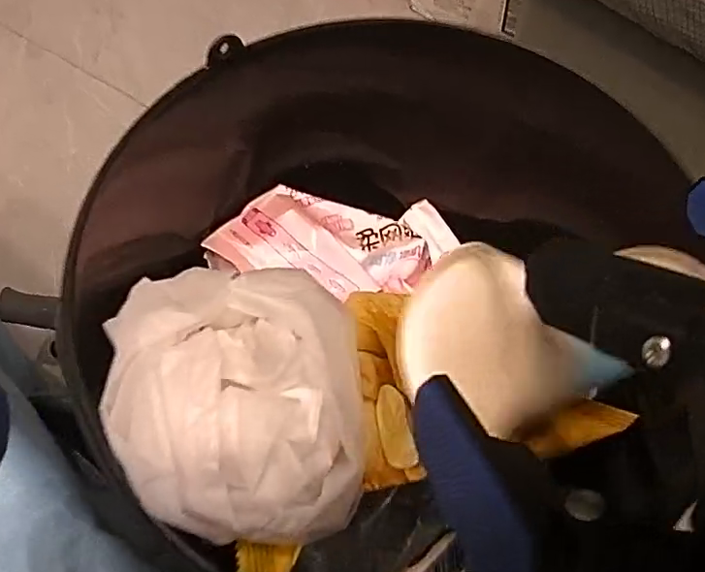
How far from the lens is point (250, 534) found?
0.398ft

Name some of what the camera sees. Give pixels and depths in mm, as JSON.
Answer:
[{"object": "crumpled white bag", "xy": [234, 399], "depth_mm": 119}, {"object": "black round trash bin", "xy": [137, 176], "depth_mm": 189}, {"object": "pink wrapper", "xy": [331, 235], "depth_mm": 264}, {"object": "yellow chip packet", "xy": [387, 416], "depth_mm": 164}]

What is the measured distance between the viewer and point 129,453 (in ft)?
0.393

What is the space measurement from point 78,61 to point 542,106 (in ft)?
2.757

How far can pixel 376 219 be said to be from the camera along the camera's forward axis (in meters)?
0.263

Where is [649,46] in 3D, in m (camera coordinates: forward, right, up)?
(0.518, 0.316, 0.225)

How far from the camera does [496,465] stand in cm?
8.9

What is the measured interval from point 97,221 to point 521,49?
0.580ft

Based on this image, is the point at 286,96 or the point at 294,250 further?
the point at 294,250

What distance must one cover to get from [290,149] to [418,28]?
3.06 inches

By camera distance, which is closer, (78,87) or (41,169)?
(41,169)

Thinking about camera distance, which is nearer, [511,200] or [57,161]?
[511,200]

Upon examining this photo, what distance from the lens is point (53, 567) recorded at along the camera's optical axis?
123 millimetres

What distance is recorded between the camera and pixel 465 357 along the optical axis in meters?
0.150

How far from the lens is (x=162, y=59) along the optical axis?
0.843 metres

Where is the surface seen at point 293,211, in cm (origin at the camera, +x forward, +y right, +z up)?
(26.5, -2.6, 3.3)

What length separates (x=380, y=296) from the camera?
8.56 inches

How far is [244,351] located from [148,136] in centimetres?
10.1
